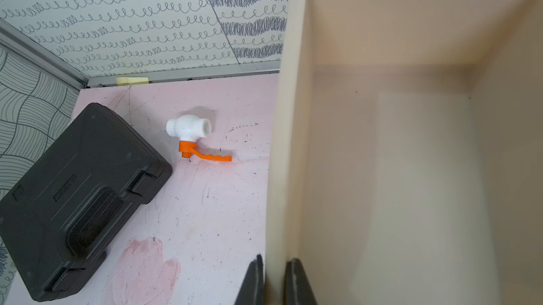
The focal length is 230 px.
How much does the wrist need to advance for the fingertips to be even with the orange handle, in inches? 10.9 inches.
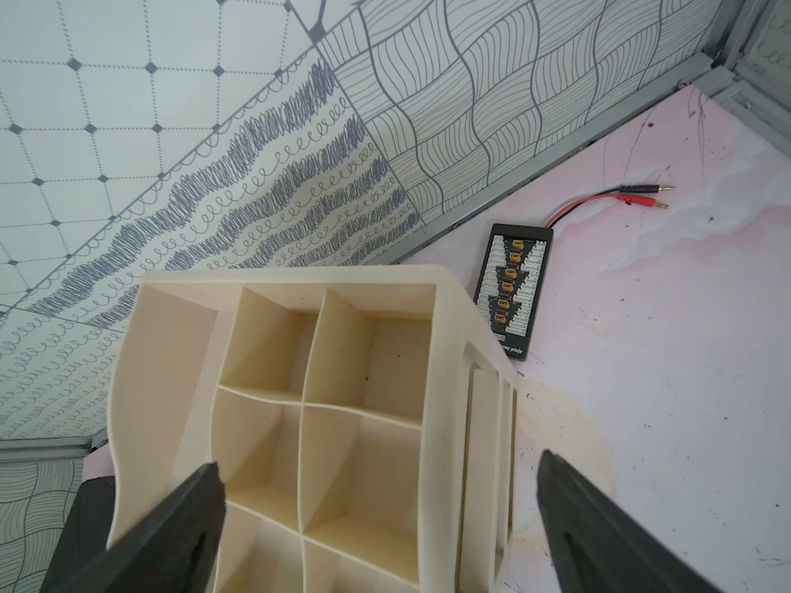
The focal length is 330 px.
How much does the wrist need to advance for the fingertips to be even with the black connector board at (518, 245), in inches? 11.8 inches.
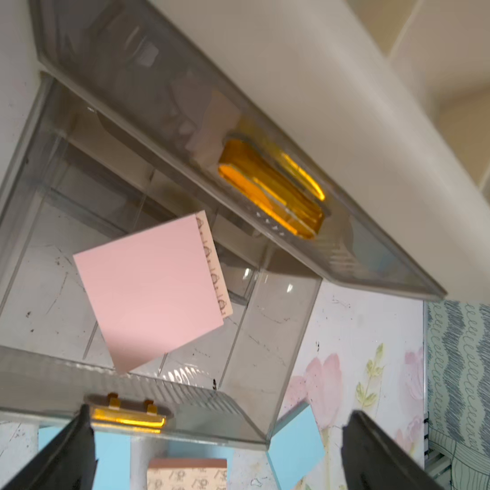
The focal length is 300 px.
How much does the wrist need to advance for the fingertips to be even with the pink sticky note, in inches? 3.9 inches.
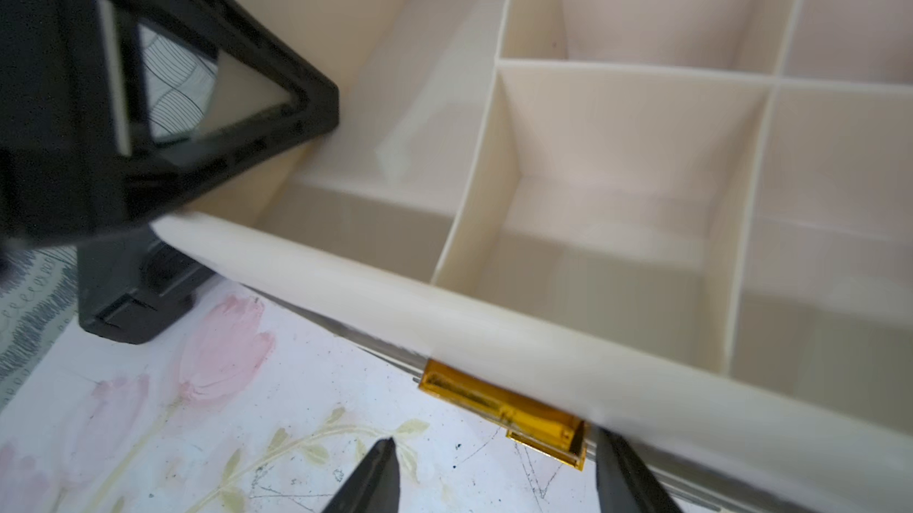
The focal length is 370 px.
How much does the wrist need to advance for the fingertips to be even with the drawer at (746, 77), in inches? 0.6 inches.
